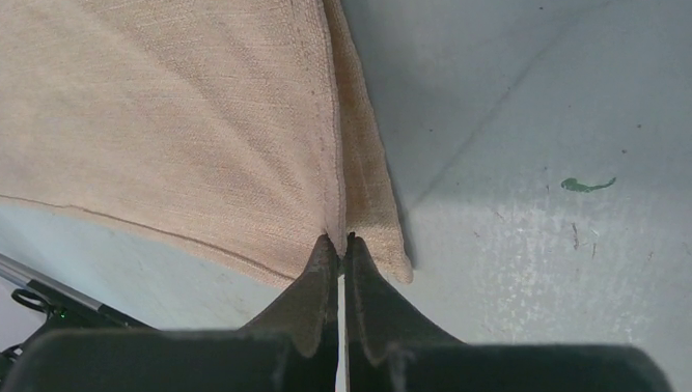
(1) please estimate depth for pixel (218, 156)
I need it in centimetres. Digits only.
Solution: 17.7
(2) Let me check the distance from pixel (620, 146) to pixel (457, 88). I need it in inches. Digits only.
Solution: 1.6
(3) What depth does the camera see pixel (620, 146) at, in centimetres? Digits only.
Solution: 10.3
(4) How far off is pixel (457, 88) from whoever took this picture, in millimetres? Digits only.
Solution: 114
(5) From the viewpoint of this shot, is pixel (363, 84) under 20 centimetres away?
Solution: yep
